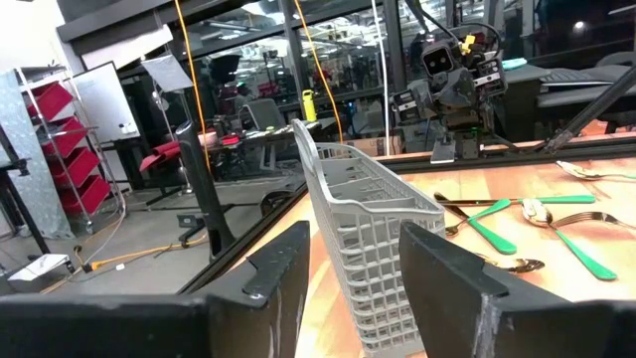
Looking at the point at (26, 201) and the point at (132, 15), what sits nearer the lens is the point at (26, 201).
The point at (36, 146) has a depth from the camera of 3.34 m.
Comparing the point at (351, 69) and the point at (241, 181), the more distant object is the point at (241, 181).
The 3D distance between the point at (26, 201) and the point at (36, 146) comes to 0.58 m.
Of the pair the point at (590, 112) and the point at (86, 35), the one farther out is the point at (86, 35).
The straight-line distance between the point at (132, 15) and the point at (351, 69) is 2.83 m.
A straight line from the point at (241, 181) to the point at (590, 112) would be 3.95 m long.
